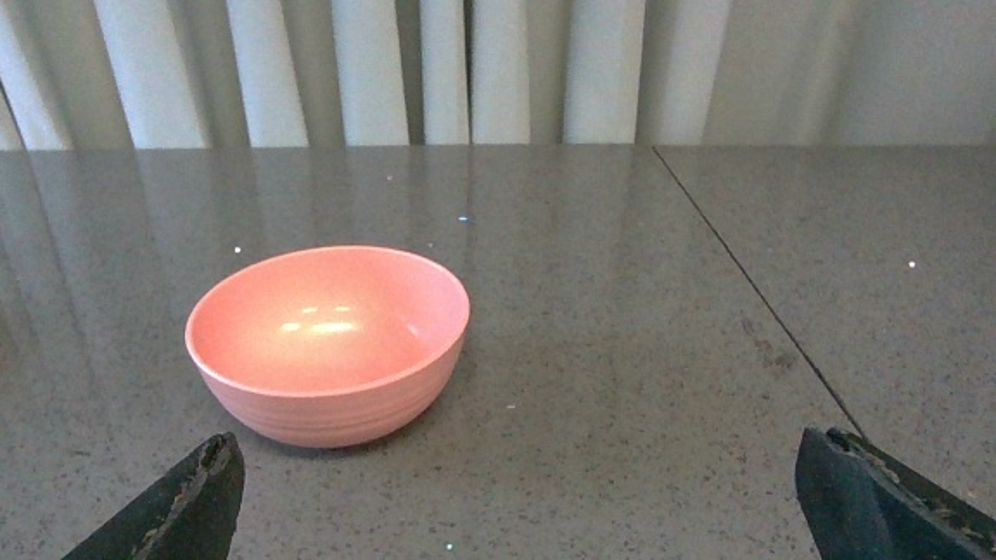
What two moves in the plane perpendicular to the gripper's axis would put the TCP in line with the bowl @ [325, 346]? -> 7.5 cm to the left, 15.1 cm down
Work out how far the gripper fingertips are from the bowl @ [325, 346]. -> 29.8 cm
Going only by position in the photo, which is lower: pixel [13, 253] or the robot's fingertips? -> the robot's fingertips
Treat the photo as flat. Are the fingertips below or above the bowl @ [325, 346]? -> below
